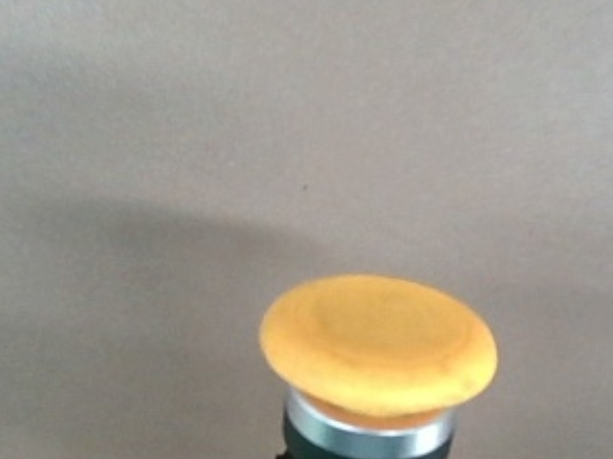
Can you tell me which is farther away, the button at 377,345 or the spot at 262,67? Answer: The spot at 262,67
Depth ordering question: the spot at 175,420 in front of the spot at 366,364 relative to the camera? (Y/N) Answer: N
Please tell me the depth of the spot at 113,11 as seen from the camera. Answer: ~0.240 m
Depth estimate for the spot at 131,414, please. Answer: ~0.257 m
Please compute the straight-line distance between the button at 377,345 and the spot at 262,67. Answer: ~0.133 m
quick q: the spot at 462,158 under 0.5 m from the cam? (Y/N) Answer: Y
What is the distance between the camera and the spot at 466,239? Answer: ~0.241 m
